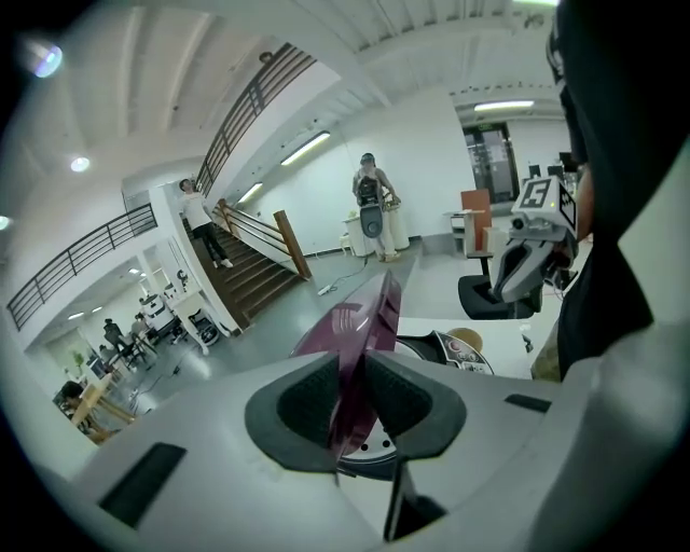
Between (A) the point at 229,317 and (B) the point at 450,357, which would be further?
(A) the point at 229,317

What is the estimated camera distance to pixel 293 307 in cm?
208.5

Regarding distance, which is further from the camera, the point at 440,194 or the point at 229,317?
the point at 440,194

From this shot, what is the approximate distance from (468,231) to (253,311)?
3.361m

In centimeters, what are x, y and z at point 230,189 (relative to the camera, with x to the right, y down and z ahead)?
(-274.8, -194.7, 300.7)

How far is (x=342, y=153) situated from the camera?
2671 mm

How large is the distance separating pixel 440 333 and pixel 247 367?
1.748 m

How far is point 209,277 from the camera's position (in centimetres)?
157.9

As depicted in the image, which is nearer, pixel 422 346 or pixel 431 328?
pixel 422 346

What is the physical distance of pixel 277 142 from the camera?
218.1cm

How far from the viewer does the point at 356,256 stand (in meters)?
3.157

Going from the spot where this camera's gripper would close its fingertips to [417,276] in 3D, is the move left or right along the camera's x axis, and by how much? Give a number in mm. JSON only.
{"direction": "right", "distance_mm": 933}

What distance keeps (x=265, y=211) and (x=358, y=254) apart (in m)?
3.332

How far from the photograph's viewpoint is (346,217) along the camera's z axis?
3.321 metres

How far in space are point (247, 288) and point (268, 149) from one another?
243.7 centimetres

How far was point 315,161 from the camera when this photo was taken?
2974 mm

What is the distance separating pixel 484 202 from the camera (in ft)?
6.339

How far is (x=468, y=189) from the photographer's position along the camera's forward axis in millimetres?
2048

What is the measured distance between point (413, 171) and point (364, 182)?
103.3 centimetres

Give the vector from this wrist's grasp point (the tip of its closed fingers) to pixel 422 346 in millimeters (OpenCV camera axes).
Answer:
(133, 89, 173)

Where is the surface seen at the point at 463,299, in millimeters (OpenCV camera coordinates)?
(803, 183, 1001)

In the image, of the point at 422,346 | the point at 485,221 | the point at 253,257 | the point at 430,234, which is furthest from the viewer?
the point at 253,257

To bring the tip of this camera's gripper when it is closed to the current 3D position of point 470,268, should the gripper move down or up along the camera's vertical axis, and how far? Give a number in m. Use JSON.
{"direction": "up", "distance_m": 0.110}

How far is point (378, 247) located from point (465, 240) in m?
1.301

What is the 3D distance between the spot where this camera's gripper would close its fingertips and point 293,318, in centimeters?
193.3

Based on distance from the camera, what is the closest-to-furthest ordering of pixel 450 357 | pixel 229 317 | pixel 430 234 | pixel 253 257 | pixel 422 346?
pixel 450 357
pixel 422 346
pixel 229 317
pixel 430 234
pixel 253 257

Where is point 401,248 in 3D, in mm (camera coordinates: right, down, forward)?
(889, -421, 2659)
